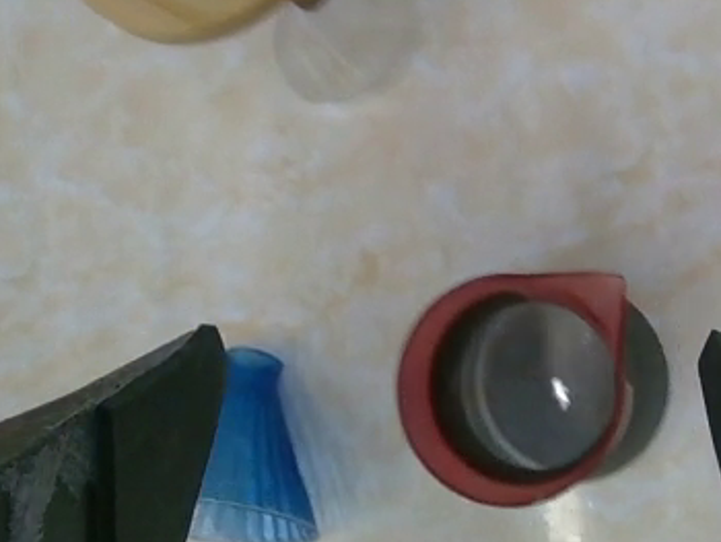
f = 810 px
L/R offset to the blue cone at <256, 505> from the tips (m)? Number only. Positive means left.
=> 0.097
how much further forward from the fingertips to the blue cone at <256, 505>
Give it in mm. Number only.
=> 58
